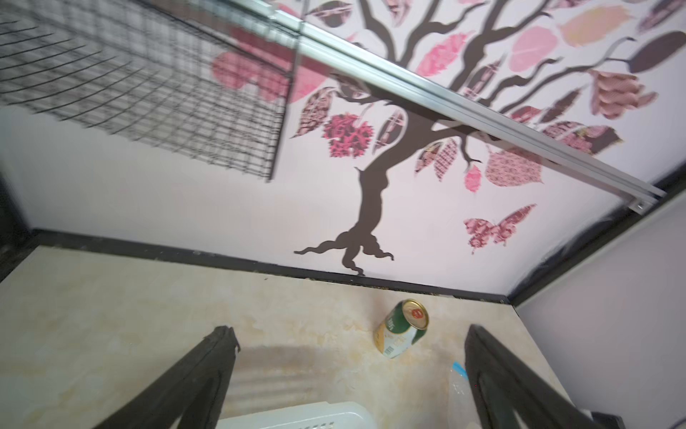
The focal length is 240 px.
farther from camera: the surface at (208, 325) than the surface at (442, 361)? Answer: No.
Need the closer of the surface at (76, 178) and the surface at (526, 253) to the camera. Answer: surface at (76, 178)
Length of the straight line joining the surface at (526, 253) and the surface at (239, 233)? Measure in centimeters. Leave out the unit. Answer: 77.2
